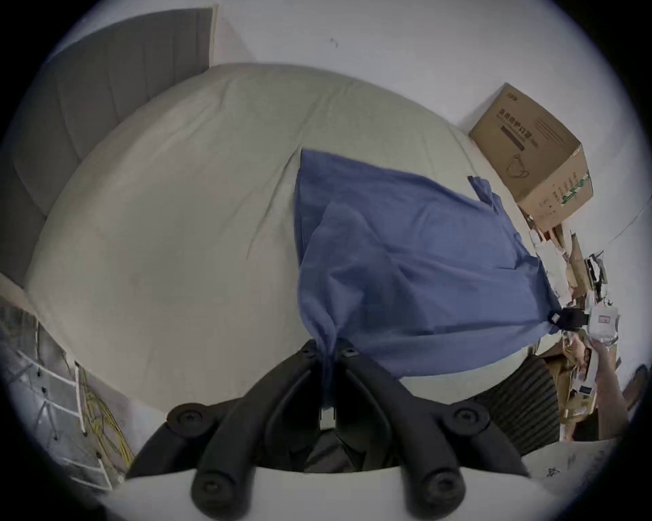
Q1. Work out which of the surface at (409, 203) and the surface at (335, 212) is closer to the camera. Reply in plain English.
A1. That would be the surface at (335, 212).

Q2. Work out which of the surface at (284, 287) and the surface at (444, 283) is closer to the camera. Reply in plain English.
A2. That would be the surface at (284, 287).

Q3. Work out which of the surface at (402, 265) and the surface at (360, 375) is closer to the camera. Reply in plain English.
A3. That would be the surface at (360, 375).

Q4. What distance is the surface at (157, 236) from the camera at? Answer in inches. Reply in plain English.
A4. I'd estimate 6.1 inches.

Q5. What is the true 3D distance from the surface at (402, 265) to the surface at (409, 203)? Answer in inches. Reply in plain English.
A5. They're about 4.5 inches apart.

